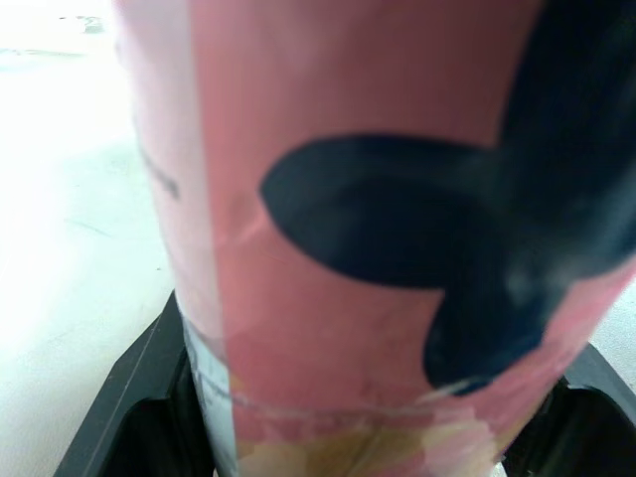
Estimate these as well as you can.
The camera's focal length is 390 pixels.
> So is the point at (449, 63) further from the camera than 9 centimetres, would you say?
a) Yes b) No
b
> Between the point at (79, 211) and the point at (182, 395), which is at greater depth?
a) the point at (79, 211) b) the point at (182, 395)
a
> What's the z-distance of the point at (61, 182) from the camera?
a) 8.5 centimetres b) 15.4 centimetres c) 27.8 centimetres d) 50.0 centimetres
b
> Tell me how far into the scene the point at (206, 88) sits, measured from the camera.
a) 13.5 centimetres b) 4.7 centimetres c) 22.7 centimetres d) 8.0 centimetres
b
> Depth reading at the point at (562, 445)?
a) 0.8 centimetres b) 3.2 centimetres c) 1.6 centimetres d) 6.4 centimetres
d
> Estimate how far from the lens the point at (569, 448) is.
a) 6.3 centimetres b) 13.3 centimetres
a
> Tell me how far it is between the point at (182, 395) and the point at (449, 63).
a) 6.1 centimetres b) 3.6 centimetres
a
